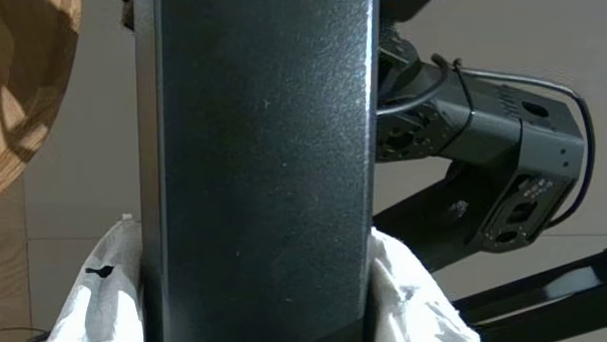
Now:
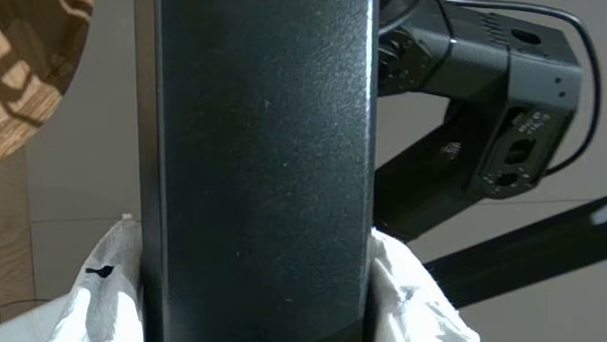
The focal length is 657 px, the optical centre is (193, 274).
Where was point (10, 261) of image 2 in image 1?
[5, 278]
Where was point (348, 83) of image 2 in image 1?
moved
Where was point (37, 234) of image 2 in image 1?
[33, 251]
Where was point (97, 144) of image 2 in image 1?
[93, 165]
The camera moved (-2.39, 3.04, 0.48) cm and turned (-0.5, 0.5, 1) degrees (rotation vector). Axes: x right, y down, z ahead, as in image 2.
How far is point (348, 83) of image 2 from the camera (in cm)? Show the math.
Match in image 1: it moved, so can't triangulate
Estimated depth ≈ 11.6 cm
